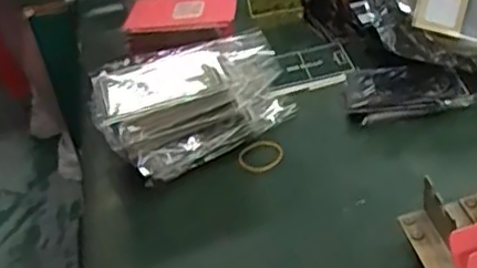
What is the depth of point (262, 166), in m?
0.516
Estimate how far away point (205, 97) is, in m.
0.503
